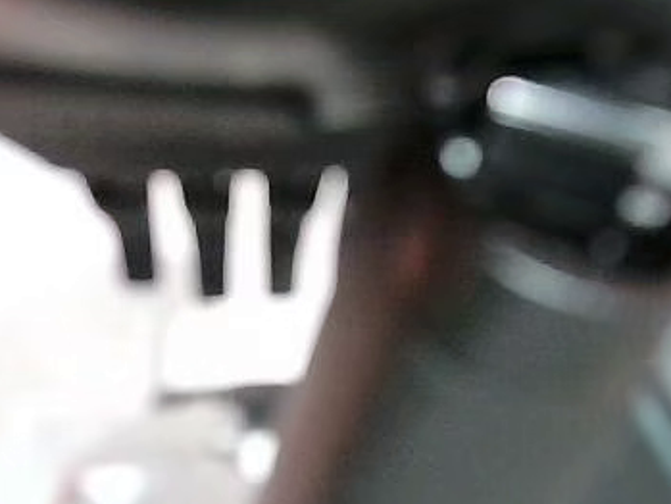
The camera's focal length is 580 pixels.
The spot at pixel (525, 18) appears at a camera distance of 5.4 cm.
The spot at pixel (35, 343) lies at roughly 53.7 cm from the camera.
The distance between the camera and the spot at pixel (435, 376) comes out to 6.8 cm.
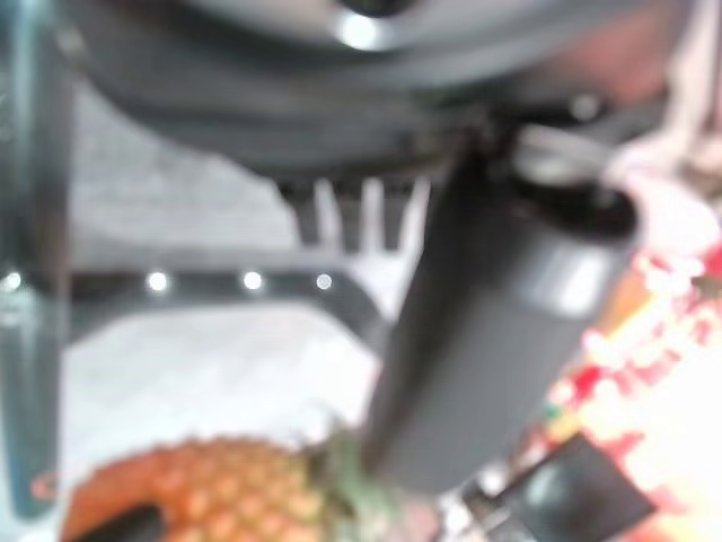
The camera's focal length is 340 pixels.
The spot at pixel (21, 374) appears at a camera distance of 23.1 cm.
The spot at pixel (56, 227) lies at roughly 18.4 cm from the camera.
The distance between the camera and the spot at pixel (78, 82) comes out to 14.8 cm.
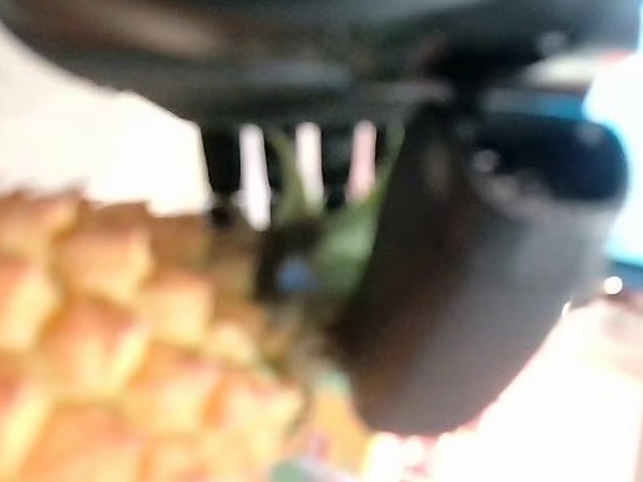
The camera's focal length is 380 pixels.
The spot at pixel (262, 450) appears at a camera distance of 8.6 cm.
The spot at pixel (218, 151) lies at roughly 12.8 cm from the camera.
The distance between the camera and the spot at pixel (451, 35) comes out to 5.0 cm.
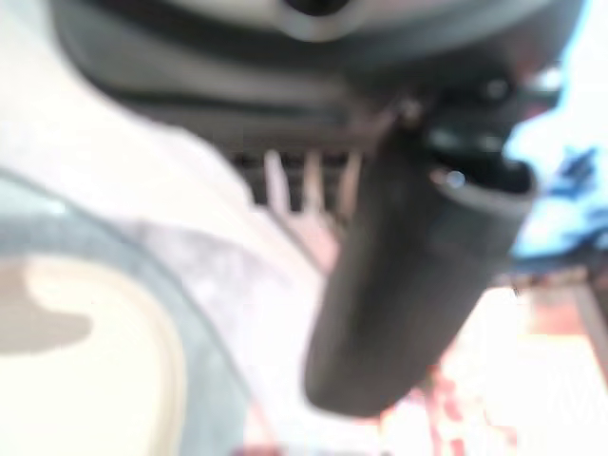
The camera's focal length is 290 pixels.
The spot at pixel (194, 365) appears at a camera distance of 28.6 cm.
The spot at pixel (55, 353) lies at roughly 15.4 cm from the camera.
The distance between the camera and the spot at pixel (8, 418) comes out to 12.9 cm.
